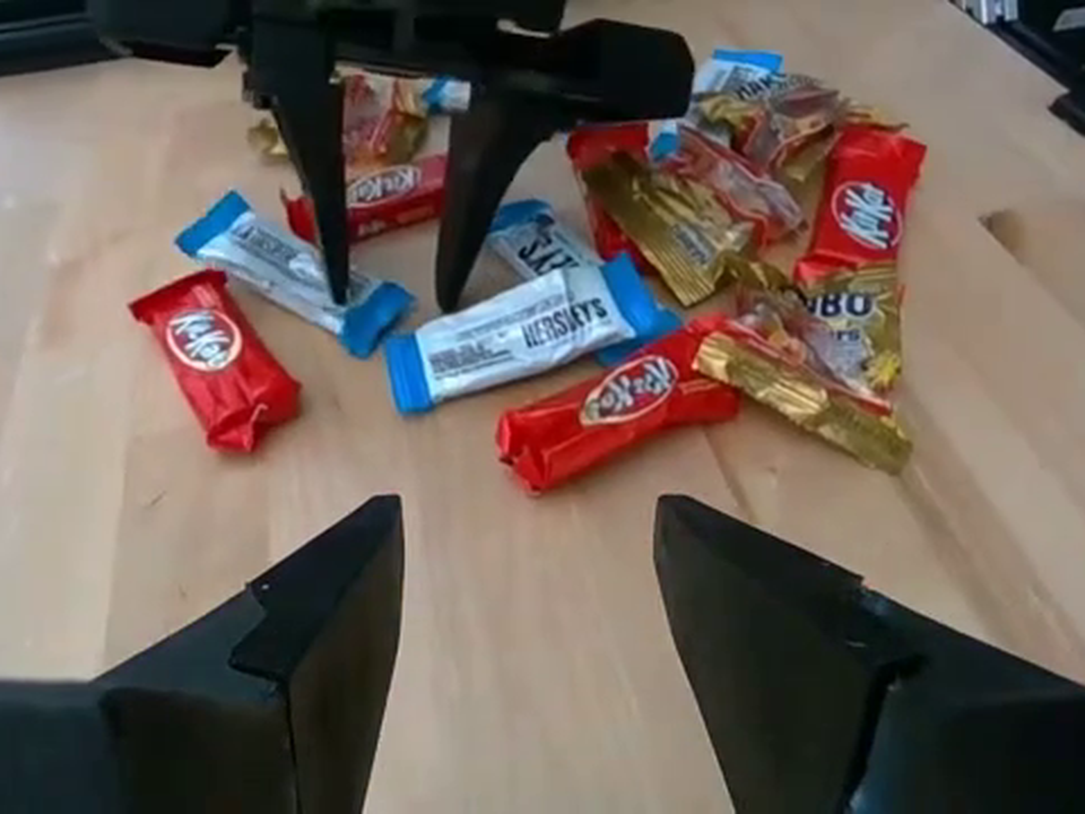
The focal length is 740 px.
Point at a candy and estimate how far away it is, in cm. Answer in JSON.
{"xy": [240, 387], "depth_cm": 24.5}
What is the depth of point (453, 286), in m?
0.265
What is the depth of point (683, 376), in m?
0.228
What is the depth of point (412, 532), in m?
0.219
